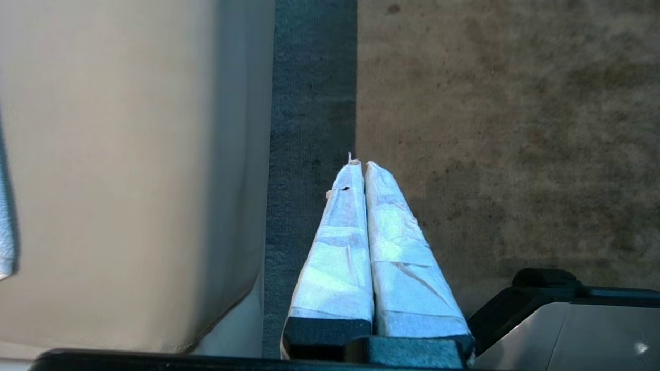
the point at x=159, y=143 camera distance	210 millimetres
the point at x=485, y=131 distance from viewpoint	639 millimetres
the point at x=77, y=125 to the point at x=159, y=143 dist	48 millimetres
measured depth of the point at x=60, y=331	206 millimetres
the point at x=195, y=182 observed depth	217 millimetres
